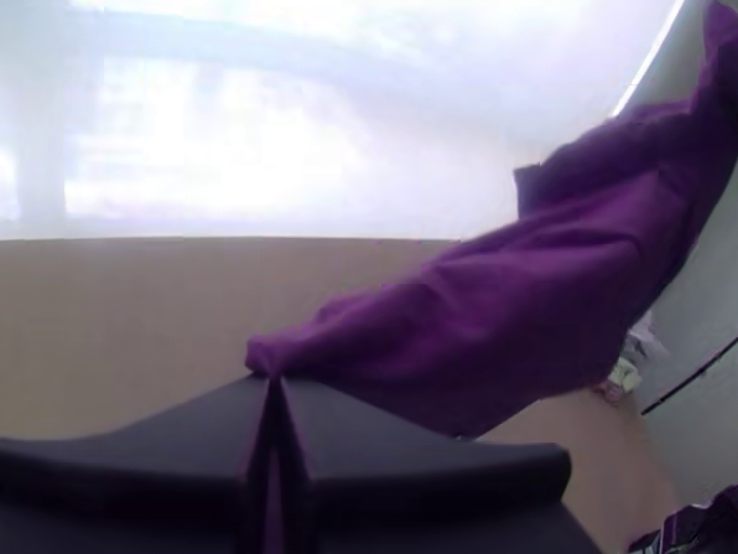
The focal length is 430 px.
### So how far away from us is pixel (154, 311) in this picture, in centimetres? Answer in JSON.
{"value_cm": 42.0}

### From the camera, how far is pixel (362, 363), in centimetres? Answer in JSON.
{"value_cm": 11.8}

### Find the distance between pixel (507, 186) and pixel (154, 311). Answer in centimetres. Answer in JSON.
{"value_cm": 95.5}

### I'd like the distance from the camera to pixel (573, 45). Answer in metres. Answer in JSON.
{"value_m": 0.788}

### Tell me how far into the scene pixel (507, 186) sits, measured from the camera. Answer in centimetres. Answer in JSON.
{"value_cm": 109.9}

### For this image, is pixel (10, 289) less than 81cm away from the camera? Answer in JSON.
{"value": true}

